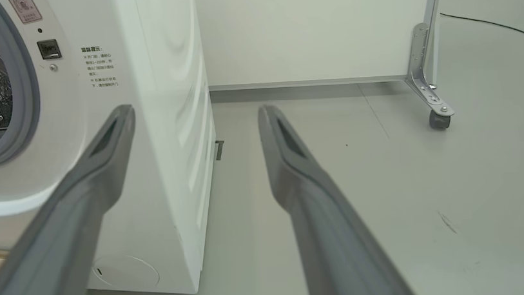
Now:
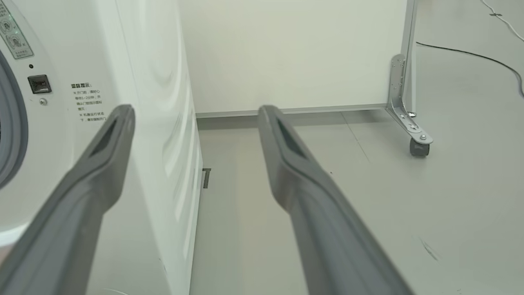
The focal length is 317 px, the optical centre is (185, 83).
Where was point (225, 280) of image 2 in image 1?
[238, 248]
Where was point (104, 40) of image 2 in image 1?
[115, 0]
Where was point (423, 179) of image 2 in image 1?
[442, 151]
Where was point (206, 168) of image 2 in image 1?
[219, 141]
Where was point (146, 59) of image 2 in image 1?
[158, 24]
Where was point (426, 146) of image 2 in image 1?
[447, 118]
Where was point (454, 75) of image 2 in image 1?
[477, 46]
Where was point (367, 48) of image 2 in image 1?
[388, 17]
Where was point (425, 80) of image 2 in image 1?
[447, 52]
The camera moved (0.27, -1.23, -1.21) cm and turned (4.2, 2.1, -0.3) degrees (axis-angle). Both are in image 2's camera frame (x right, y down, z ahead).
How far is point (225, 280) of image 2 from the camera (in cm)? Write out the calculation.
Same point in image 1: (238, 248)
Lens distortion: small
Corrected for the turn = (238, 248) rotated by (-4.2, -2.1, 0.3) degrees = (227, 278)
Disparity in x = 227 - 225 = 2 px, too small to triangulate
Depth by eye: about 54.6 cm
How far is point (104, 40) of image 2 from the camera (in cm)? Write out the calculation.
Same point in image 1: (115, 0)
Lens distortion: small
Corrected for the turn = (115, 0) rotated by (-4.2, -2.1, 0.3) degrees = (104, 23)
Disparity in y = 23 - 40 = -17 px
Pixels from centre = 23 - 83 = -60 px
Depth = (focal length * move down - pixels from centre * move ahead) / disparity = (317 * (-1.23) - (-60) * (-1.21)) / (-17) = (-389.91 - 72.6) / (-17) = -462.51 / (-17) = 27.2 cm
